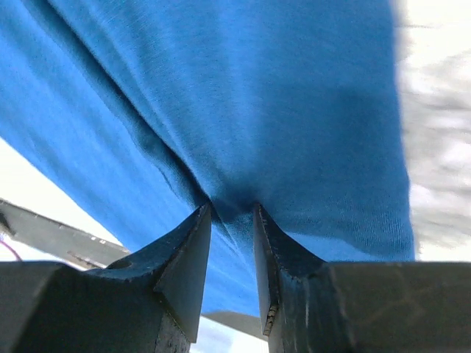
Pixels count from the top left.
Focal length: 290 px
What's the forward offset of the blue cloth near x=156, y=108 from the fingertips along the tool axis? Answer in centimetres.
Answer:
roughly 1.7 cm
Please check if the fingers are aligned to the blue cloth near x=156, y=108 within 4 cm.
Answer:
no
